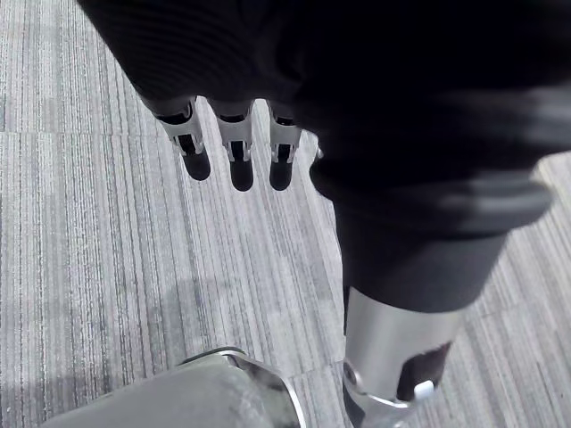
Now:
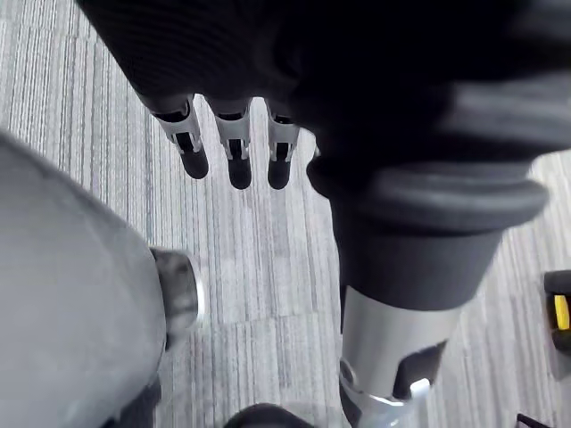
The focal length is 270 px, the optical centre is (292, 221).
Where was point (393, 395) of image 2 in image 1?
on the gripper
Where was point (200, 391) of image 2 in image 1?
out of view
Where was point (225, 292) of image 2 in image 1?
[277, 347]
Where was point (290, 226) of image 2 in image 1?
[327, 269]
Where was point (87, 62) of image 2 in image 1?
[127, 158]
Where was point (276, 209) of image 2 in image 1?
[310, 255]
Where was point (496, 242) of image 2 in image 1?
on the gripper
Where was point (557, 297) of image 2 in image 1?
out of view
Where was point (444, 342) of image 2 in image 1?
on the gripper
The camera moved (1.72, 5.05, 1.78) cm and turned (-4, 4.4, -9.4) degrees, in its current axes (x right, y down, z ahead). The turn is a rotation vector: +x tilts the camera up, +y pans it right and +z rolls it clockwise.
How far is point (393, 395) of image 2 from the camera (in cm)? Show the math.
In image 1: it moves with the camera, so can't triangulate
Depth ≈ 8.6 cm
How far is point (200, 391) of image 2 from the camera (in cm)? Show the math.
In image 1: out of view, so can't triangulate
Depth ≈ 37.9 cm
